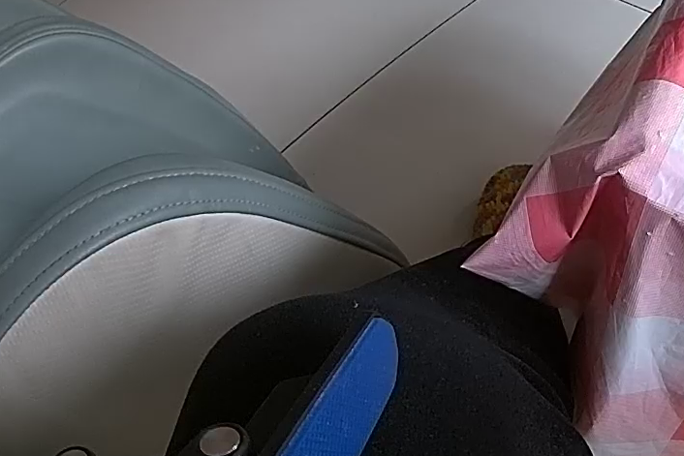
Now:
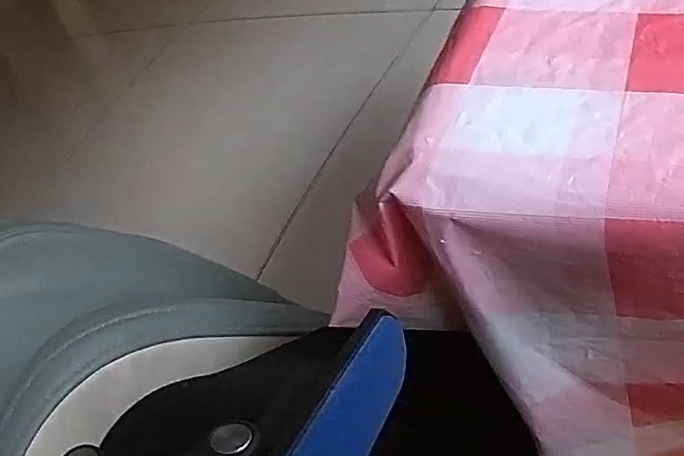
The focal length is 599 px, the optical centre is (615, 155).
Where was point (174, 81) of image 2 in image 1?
out of view
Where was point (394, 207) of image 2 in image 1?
[610, 185]
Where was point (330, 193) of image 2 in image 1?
[371, 103]
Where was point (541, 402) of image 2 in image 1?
[621, 395]
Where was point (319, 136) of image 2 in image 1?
[379, 43]
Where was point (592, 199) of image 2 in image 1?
out of view
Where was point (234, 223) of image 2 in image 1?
[268, 94]
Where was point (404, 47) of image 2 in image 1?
out of view
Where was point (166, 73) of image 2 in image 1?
out of view
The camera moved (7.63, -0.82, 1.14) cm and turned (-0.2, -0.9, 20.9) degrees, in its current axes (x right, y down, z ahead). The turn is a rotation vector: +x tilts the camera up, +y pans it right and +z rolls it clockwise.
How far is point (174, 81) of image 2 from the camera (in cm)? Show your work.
Match in image 1: out of view, so can't triangulate
Estimated depth ~ 105.8 cm
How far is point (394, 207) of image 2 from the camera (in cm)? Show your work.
Match in image 1: (610, 185)
Lens distortion: too large to triangulate
Estimated depth ~ 18.4 cm
